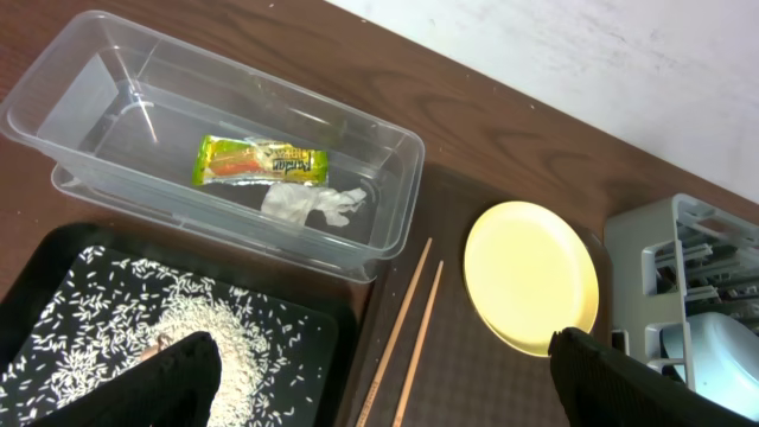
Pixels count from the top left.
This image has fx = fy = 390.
Input: Suppose you drive the end effector forward by 17cm. Would you still come up short of the snack wrapper @ <238, 161>?
Output: Yes
Input: Sideways, where's the snack wrapper @ <238, 161> compared to the fingertips (centimeters)?
Output: Looks like 15.0cm to the left.
